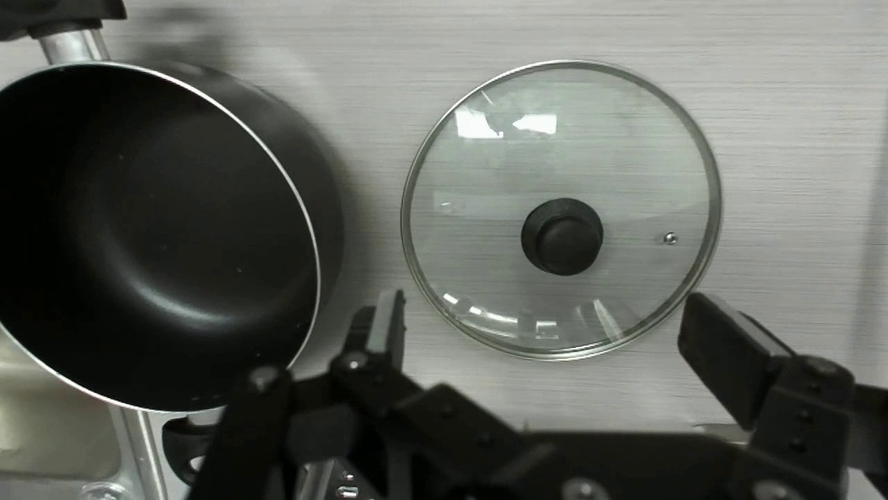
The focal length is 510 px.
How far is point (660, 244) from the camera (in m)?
0.409
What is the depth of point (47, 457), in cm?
55.5
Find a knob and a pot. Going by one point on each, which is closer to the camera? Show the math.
Knob: at (562, 238), depth ≈ 35.5 cm
Pot: at (174, 208), depth ≈ 43.5 cm
Compare the depths: 35.5 < 43.5
Closer to the camera: knob
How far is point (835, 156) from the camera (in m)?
0.376
